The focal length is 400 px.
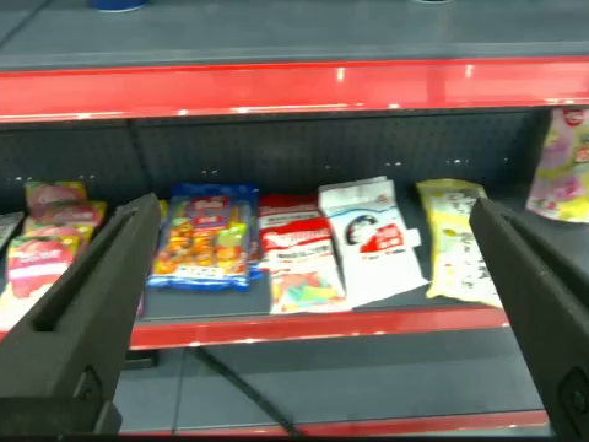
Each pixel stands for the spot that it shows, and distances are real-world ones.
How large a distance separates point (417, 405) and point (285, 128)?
0.687 metres

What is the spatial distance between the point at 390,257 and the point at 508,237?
57.7 centimetres

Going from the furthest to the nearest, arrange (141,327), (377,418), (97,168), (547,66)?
1. (377,418)
2. (97,168)
3. (141,327)
4. (547,66)

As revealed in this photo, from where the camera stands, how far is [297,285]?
64.3cm

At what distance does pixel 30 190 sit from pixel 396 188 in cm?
72.1

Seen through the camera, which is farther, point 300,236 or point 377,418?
point 377,418

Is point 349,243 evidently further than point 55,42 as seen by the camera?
Yes

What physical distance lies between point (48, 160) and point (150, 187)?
0.607ft

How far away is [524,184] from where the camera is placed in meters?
0.833

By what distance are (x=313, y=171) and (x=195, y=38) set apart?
0.456 m

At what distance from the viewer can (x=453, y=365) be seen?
0.978 m

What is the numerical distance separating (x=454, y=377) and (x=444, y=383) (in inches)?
1.19

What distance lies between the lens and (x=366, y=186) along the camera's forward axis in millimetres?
741

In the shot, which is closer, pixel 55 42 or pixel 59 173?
pixel 55 42

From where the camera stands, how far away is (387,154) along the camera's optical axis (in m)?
0.786

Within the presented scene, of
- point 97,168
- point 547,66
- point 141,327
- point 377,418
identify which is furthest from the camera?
point 377,418

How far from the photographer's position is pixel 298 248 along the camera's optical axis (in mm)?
667

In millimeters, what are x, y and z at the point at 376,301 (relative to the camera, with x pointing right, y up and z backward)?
(130, -130, -647)

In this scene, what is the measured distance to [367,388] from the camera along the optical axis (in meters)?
0.938

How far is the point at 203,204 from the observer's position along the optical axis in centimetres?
73.7

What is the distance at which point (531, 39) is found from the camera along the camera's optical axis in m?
0.365

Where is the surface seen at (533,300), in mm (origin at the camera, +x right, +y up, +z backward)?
(57, -19, -96)

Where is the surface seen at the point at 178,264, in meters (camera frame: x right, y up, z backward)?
(-0.189, -0.071, -0.649)
